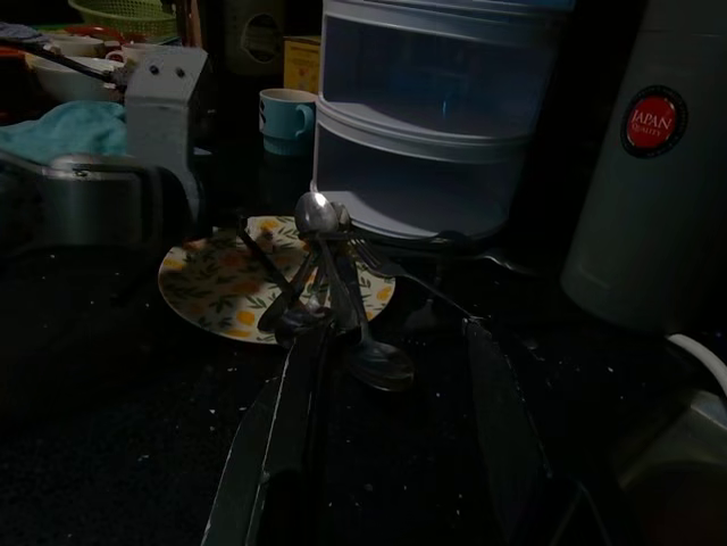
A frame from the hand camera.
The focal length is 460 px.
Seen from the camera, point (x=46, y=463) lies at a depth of 0.21 meters.
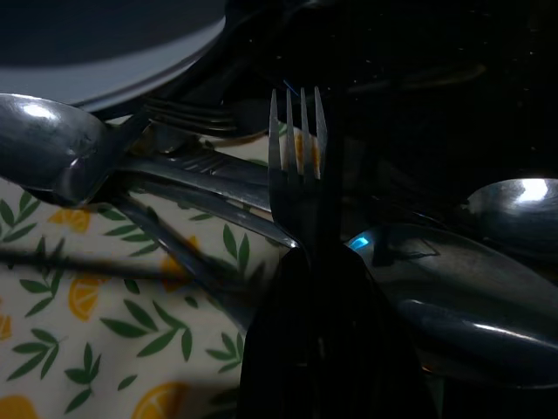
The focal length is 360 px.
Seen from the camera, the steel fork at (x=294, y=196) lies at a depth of 0.13 meters.
